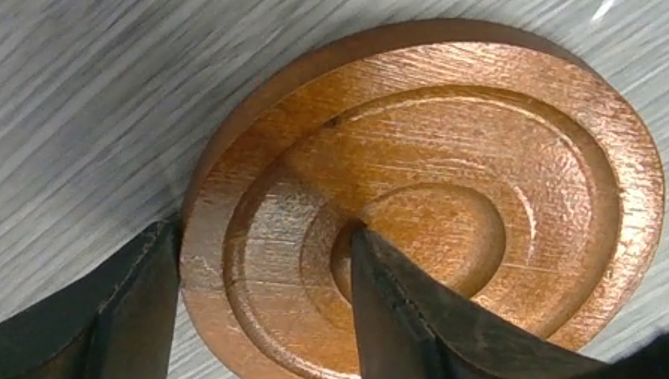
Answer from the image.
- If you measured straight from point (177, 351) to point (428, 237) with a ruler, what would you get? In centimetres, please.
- 7.4 cm.
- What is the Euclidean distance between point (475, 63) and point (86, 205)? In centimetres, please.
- 8.8 cm.
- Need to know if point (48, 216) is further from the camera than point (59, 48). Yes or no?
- Yes.
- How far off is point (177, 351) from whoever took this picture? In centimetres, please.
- 17.1 cm.
